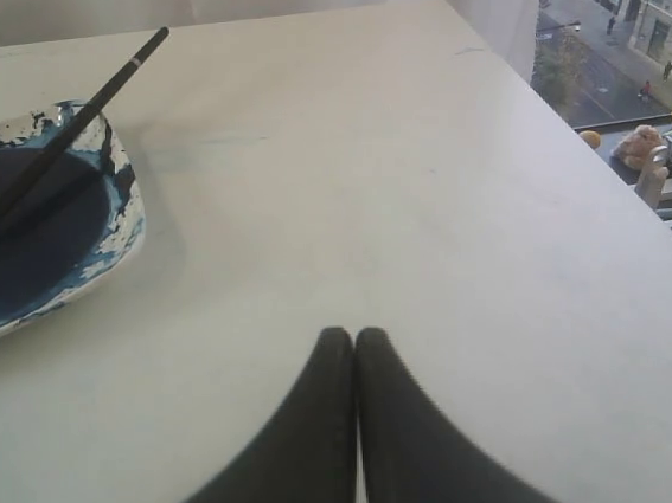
Prompt: What's the depth of the point at (360, 82) in this frame?
Response: approx. 52.8 cm

Prompt: Give me the range from the camera to the point at (46, 148).
Response: approx. 43.5 cm

Prompt: Is the distance from the camera to the point at (397, 386) greater than the distance to the point at (44, 363)? (Y/N)
Response: N

Prompt: Give me the depth of the point at (538, 500).
Response: approx. 6.3 cm

Prompt: Need depth of the point at (270, 353) from the camera.
Response: approx. 30.2 cm

Prompt: I'd like the distance from the camera to the point at (482, 289).
Response: approx. 32.6 cm

Prompt: In three-dimensional space, how far apart are the point at (482, 289) and the point at (46, 148)?
Response: approx. 33.0 cm

Prompt: Between the point at (360, 82) and the point at (397, 386), how far is it?
Response: approx. 47.0 cm

